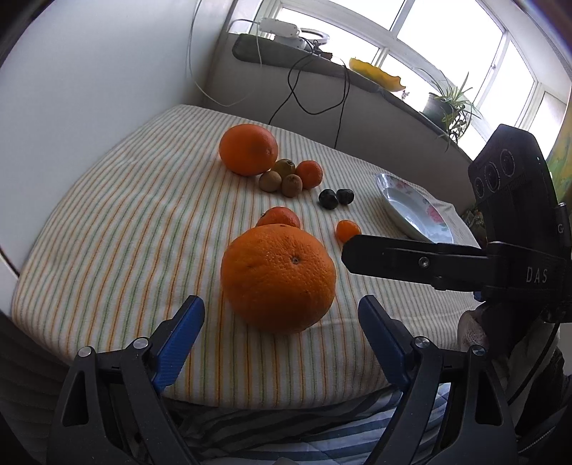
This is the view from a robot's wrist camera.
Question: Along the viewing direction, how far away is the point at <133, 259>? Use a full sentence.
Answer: The point at <133, 259> has a depth from the camera of 13.6 centimetres.

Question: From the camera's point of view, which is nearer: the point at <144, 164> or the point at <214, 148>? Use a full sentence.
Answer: Of the point at <144, 164> and the point at <214, 148>, the one in front from the camera's view is the point at <144, 164>.

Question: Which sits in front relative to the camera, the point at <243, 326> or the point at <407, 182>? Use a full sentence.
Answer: Out of the point at <243, 326> and the point at <407, 182>, closest to the camera is the point at <243, 326>.

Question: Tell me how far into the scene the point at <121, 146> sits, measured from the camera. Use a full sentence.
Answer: Measured from the camera, the point at <121, 146> is 21.4 centimetres away.

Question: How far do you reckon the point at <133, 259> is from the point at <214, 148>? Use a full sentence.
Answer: Going straight from the point at <133, 259> to the point at <214, 148> covers 20.1 centimetres.

